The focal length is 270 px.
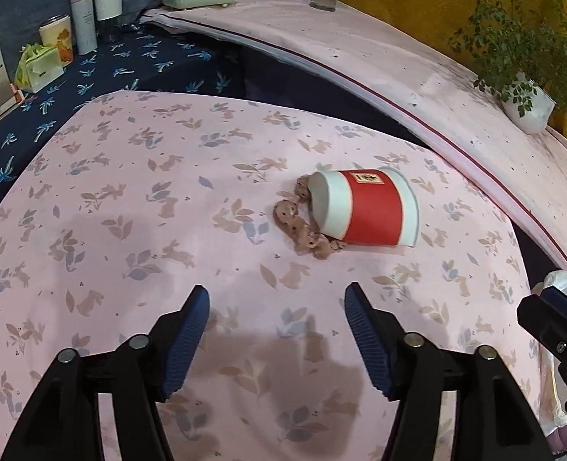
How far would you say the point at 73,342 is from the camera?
0.468ft

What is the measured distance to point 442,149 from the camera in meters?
0.320

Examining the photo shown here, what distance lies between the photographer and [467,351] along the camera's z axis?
0.599 feet

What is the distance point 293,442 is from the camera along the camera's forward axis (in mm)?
136

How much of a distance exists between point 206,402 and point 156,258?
0.371 ft

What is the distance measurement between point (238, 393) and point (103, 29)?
858mm

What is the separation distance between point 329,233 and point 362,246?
4.2 centimetres

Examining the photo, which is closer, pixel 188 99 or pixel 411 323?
pixel 411 323

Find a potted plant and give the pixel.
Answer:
(529, 101)

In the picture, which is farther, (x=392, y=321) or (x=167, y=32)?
(x=167, y=32)

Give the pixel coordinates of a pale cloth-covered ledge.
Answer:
[427,77]

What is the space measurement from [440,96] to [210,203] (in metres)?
0.455

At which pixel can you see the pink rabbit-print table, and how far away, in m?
[143, 239], 0.199 m

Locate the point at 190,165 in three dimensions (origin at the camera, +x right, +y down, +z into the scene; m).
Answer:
(-0.091, -0.064, 0.248)

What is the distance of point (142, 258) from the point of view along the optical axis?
19.0 cm

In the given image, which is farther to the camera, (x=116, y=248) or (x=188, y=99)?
(x=188, y=99)

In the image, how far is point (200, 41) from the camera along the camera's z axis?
0.498 m

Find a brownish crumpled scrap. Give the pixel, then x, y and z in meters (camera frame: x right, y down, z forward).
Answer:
[302,230], at (0.015, 0.000, 0.206)

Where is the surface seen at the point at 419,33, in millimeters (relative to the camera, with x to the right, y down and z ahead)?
(512, -716, 698)

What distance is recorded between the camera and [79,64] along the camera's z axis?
0.405 meters

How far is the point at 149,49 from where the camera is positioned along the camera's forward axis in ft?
1.535
